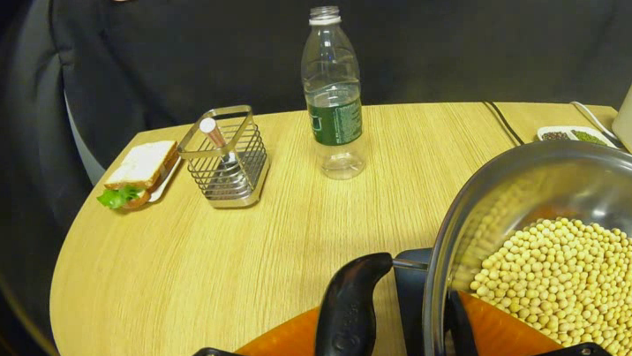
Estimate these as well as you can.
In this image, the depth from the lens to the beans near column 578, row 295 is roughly 11.6 cm.
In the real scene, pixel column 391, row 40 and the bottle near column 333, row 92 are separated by 18.1 cm, point to point.
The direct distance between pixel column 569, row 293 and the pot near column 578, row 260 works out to 3.7 cm.
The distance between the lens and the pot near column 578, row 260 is 13.5 cm.
